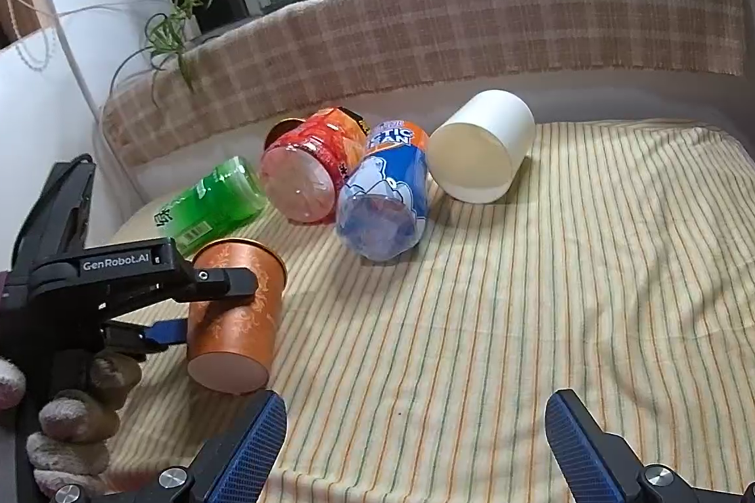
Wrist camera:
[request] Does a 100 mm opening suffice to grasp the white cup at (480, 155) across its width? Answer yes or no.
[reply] Yes.
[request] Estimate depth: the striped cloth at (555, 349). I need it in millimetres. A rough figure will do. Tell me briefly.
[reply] I'd say 211 mm.
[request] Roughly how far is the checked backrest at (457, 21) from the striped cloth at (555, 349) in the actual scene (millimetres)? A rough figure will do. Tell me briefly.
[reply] roughly 349 mm
